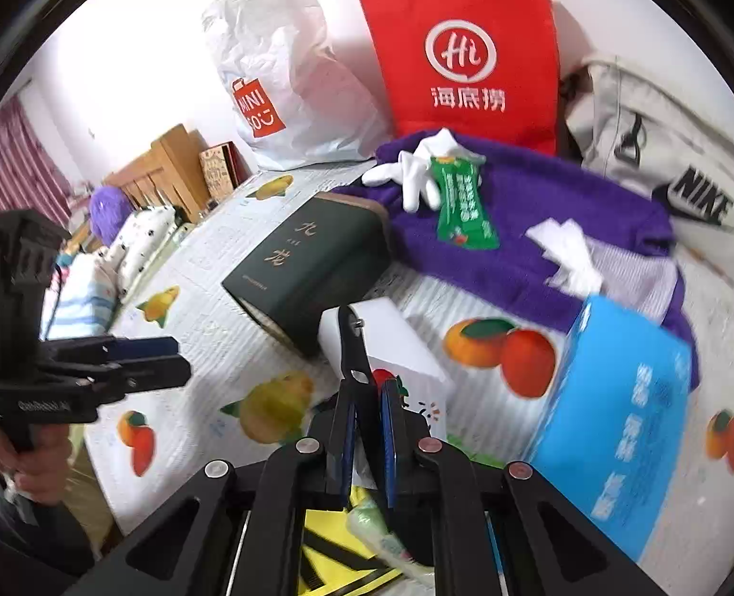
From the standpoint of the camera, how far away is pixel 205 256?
0.356 meters

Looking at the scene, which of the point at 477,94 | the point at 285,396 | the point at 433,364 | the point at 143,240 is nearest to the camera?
the point at 433,364

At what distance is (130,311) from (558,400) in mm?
491

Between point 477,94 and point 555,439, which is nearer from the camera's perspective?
point 555,439

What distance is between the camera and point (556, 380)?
0.501 feet

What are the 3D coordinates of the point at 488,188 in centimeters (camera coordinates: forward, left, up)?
(29.7, -13.7, 12.6)

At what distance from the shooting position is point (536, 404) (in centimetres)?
15.9

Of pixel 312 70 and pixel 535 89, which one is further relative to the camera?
pixel 312 70

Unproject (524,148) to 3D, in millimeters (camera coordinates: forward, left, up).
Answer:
(300, -199, 193)

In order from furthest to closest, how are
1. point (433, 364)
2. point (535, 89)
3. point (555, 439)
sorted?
point (535, 89), point (433, 364), point (555, 439)

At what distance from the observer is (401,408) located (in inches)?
3.83

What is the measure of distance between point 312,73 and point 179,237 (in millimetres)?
926

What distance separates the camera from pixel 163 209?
1.037 m

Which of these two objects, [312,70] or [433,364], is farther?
[312,70]

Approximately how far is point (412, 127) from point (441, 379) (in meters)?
0.362

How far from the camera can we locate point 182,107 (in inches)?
25.17

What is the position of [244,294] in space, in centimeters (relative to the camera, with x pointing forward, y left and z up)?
(19.2, 8.5, 0.3)

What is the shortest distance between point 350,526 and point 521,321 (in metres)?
0.177

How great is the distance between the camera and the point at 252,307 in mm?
188

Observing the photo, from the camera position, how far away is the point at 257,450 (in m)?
0.180

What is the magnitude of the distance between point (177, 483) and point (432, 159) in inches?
15.86

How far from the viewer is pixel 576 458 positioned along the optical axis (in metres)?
0.088

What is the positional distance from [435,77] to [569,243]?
25.9 cm
